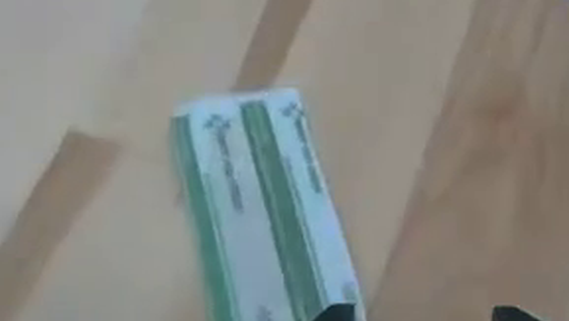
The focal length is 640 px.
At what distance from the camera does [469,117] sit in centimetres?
16.0

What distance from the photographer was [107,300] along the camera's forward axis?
147mm

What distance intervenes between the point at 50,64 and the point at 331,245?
8.8 cm

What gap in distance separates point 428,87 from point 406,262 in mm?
48

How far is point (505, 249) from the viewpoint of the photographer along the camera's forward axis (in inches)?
5.65

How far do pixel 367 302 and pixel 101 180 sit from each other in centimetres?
7.0

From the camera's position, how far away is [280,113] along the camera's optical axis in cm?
16.5

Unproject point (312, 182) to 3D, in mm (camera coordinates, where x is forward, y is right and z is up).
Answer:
(155, 7, -5)

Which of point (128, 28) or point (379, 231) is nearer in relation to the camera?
point (379, 231)

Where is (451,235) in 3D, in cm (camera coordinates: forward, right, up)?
(14.6, 3.9, -1.8)

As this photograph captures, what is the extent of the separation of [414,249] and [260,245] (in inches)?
1.40

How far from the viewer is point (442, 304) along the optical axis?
0.457 ft

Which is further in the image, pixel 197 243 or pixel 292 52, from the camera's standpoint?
pixel 292 52

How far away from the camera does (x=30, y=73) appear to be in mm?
176

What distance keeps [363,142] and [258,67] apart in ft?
0.113

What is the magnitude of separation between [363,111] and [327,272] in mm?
43

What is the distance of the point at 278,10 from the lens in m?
0.179

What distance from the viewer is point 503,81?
16.4 centimetres

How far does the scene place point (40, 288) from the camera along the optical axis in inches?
5.89

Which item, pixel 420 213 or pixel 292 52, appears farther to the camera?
pixel 292 52

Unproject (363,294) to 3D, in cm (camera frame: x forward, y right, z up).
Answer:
(14.2, 1.8, -3.0)
